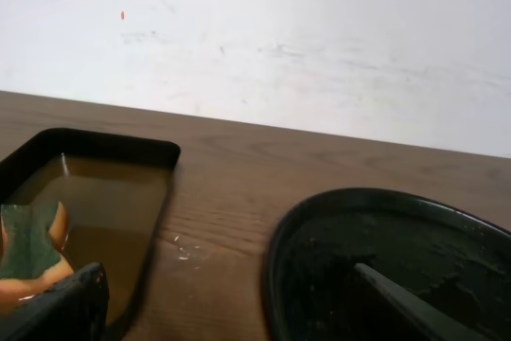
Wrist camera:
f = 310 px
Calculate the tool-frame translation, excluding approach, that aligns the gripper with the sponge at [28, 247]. Left 167 millimeters / down 98 millimeters.
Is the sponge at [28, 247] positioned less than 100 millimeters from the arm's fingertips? No.
